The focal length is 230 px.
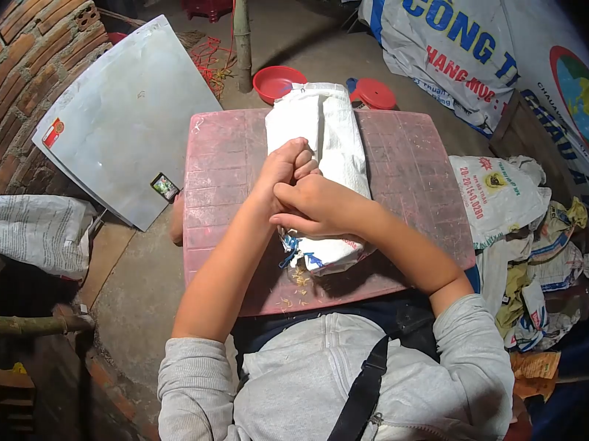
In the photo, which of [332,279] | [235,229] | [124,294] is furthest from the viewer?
[124,294]

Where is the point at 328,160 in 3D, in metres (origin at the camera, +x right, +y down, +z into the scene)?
(0.057, -0.100, 0.367)

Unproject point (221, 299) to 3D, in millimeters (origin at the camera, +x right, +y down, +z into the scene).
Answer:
(-92, 101, 266)

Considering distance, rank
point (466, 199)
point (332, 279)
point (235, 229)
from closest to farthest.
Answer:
point (235, 229) → point (332, 279) → point (466, 199)

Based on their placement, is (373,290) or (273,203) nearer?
(273,203)

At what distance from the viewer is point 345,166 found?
36.1 centimetres

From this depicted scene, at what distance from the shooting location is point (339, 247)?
0.987 ft

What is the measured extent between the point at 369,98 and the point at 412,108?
0.553 metres

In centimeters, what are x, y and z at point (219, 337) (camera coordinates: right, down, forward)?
(-10.4, 16.6, 27.9)

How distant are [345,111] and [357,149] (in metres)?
0.082

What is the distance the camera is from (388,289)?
14.56 inches

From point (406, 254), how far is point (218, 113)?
0.450m

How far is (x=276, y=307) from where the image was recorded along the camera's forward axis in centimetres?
34.3

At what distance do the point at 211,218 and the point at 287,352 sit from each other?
0.247 meters

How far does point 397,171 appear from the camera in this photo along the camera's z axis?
1.448ft

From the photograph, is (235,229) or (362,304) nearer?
(235,229)

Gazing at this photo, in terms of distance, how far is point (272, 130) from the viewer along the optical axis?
14.88 inches

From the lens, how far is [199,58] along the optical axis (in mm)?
1016

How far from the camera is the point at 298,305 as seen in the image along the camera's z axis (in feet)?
1.146

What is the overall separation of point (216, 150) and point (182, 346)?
0.347m

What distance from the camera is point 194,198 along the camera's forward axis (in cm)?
37.6

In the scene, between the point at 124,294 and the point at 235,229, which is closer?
the point at 235,229

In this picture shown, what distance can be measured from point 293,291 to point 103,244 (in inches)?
36.57
